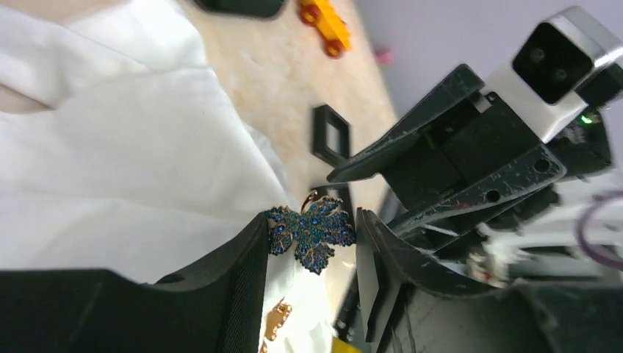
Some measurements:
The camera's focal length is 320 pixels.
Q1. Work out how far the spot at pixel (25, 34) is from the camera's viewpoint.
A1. 18.2 cm

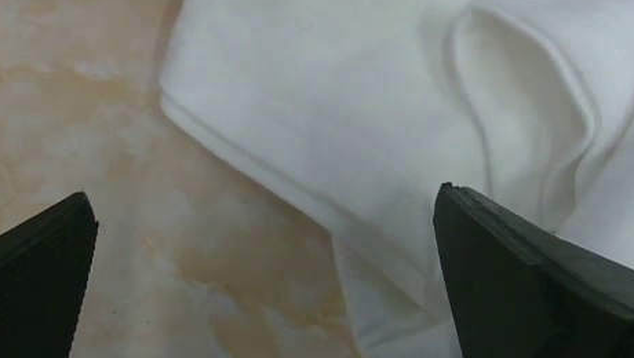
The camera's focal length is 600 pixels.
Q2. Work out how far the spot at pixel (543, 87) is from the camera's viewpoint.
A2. 16.1 cm

